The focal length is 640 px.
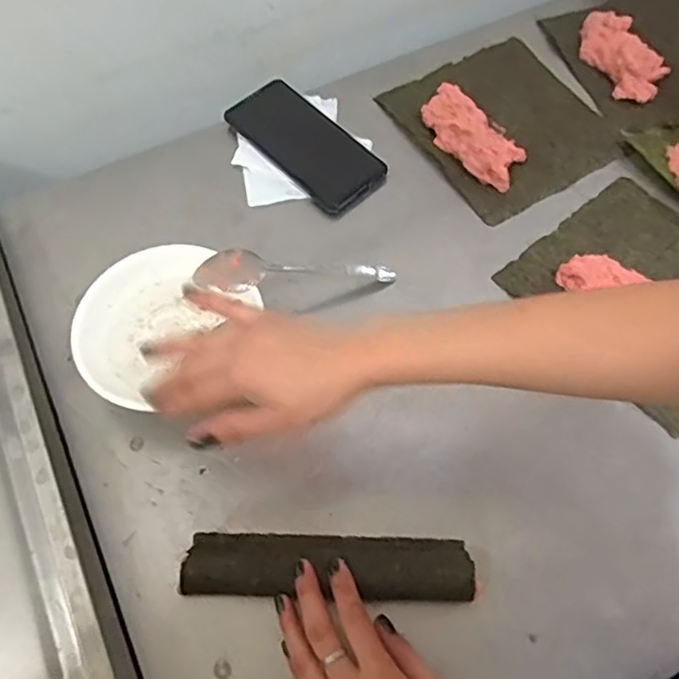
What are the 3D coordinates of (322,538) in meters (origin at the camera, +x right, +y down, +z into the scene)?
(-0.012, 0.142, 0.456)

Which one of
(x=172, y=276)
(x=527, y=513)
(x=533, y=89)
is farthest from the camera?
(x=533, y=89)

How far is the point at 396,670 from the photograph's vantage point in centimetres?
38.5

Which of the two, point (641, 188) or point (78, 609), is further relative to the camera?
point (641, 188)

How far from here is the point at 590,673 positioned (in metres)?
0.42

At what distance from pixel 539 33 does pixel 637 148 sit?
0.611ft

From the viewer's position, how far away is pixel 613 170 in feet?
2.01

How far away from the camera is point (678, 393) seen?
0.35 meters

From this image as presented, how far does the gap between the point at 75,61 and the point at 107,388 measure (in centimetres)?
34.9

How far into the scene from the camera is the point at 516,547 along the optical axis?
46.4cm

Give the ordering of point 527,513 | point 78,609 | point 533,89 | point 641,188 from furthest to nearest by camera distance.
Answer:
point 533,89
point 641,188
point 527,513
point 78,609

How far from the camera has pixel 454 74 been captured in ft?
2.19

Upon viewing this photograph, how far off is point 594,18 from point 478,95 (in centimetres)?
17.6

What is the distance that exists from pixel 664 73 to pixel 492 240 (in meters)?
0.27

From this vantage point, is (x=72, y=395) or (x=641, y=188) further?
(x=641, y=188)

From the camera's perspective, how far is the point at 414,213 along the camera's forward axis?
1.985 feet

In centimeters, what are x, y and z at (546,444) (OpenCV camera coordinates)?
(15.9, 8.0, 48.9)

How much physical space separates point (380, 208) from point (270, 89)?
17.7 centimetres

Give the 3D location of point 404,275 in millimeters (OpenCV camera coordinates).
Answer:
(58, -58, 575)

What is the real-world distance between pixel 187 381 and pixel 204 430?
40 millimetres

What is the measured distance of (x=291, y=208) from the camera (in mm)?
607

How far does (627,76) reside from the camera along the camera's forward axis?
0.65 m
